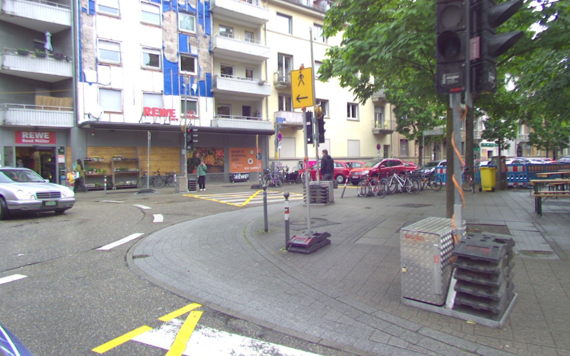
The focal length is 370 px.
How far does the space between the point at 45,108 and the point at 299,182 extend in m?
14.8

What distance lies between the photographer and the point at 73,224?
972 cm

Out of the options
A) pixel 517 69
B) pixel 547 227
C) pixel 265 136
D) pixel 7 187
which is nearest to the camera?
pixel 547 227

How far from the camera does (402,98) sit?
48.8 ft

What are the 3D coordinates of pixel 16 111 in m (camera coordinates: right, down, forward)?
(-13.79, -3.35, 19.26)

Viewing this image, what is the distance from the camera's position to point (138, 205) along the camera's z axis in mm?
14015

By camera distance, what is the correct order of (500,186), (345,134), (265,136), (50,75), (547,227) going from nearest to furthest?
(547,227), (500,186), (50,75), (265,136), (345,134)

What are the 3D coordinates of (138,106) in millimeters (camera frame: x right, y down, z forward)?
(-8964, -4281, 22691)

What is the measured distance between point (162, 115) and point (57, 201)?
1082cm

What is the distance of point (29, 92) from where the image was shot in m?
20.9

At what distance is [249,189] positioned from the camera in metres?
21.3

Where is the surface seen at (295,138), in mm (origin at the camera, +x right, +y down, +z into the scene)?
(909, -3213, 30040)

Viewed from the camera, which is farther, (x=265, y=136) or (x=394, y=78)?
(x=265, y=136)

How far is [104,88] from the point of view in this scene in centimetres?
2147

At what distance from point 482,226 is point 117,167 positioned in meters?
20.2

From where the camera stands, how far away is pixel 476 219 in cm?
818

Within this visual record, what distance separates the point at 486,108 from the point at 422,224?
14.5 meters

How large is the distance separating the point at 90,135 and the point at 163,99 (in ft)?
15.9

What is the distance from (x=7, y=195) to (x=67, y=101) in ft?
38.3

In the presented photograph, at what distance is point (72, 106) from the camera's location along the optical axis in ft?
68.2

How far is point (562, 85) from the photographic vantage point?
34032 mm

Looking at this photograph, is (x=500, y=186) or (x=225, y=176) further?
(x=225, y=176)

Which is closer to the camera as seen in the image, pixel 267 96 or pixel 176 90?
pixel 176 90
